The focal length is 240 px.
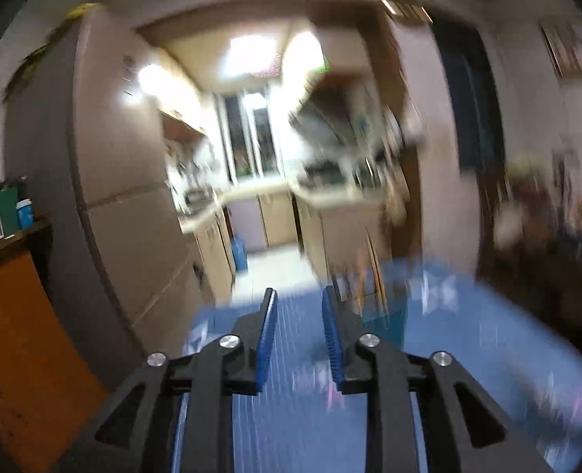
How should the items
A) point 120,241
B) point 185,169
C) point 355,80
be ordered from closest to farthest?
point 120,241
point 355,80
point 185,169

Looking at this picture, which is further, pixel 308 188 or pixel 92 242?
pixel 308 188

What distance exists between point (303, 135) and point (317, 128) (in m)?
0.825

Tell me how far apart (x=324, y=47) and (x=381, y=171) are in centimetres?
96.1

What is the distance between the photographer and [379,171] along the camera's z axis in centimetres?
159.3

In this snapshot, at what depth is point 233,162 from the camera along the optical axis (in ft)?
10.619

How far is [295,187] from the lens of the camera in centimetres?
251.1

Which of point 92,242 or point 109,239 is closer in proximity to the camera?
point 92,242

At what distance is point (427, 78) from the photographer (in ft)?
3.500

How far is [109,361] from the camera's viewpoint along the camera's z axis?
606 millimetres

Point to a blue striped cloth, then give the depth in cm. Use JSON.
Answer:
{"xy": [476, 332], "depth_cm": 36.9}

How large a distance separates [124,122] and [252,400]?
900mm

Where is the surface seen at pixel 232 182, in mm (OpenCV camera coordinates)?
(-830, -765, 3298)

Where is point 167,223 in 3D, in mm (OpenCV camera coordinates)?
(-525, -56, 937)

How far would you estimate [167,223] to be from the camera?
0.930 m

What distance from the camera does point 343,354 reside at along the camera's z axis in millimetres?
73

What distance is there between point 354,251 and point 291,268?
3.400 ft

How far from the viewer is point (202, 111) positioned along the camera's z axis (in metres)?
2.651
